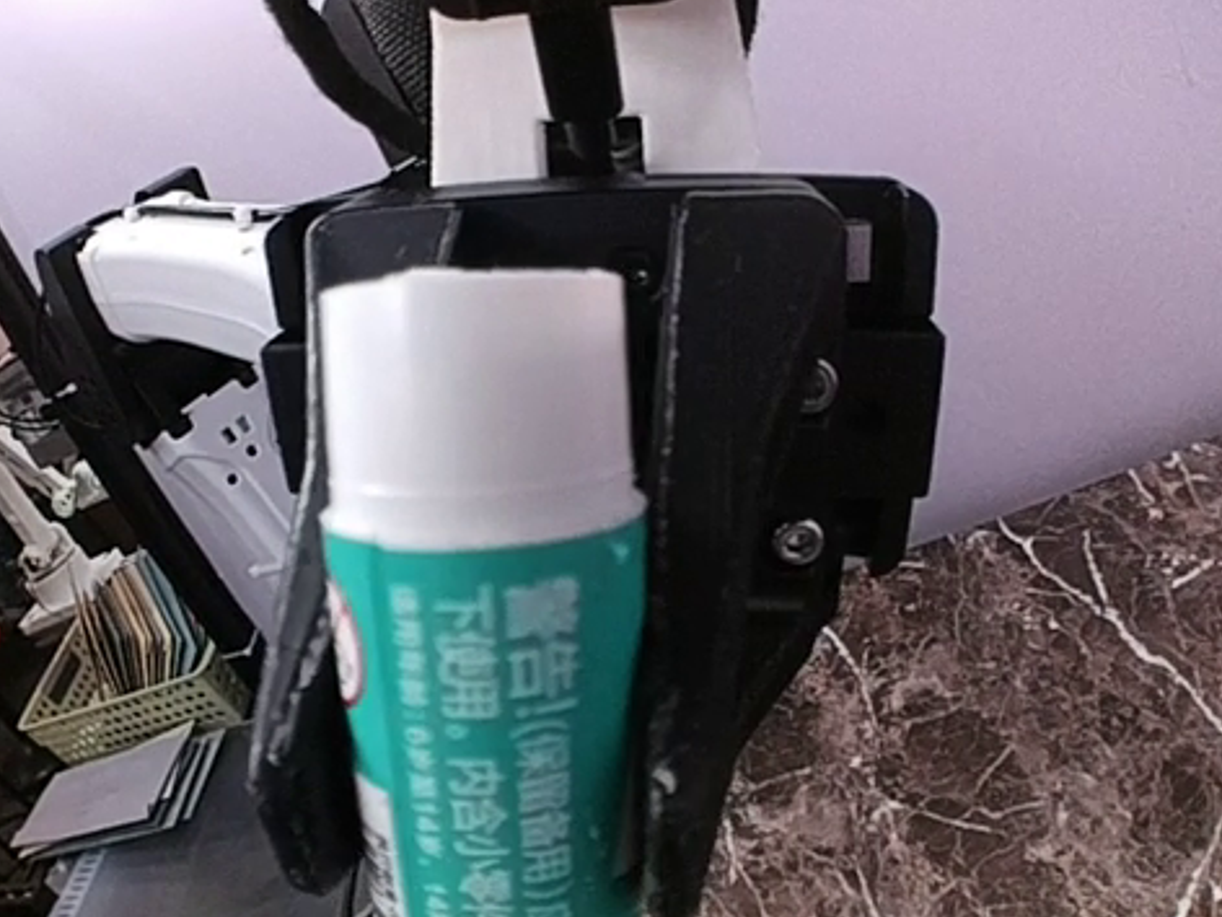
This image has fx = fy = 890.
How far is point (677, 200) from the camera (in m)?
0.106
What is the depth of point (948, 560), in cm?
59.4
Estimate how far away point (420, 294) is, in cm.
5.2
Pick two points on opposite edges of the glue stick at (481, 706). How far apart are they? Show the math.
Physical size ≈ 1.9 cm
Edge pixels: (351, 708), (628, 704)
Size in pixels = sqrt((628 - 351)^2 + (708 - 704)^2) = 277 px
